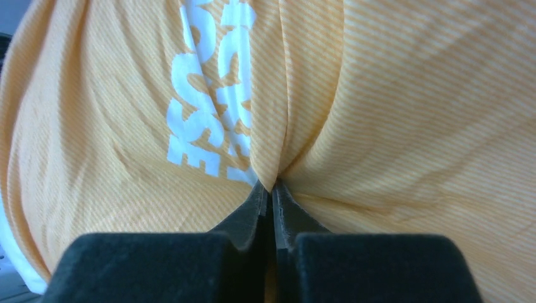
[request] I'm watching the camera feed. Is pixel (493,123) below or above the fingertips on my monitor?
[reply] Pixel (493,123) appears above the fingertips in the shot.
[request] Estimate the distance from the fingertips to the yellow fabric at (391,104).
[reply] It's 72 mm.
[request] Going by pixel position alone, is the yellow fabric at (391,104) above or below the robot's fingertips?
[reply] The yellow fabric at (391,104) appears above the robot's fingertips in the photo.
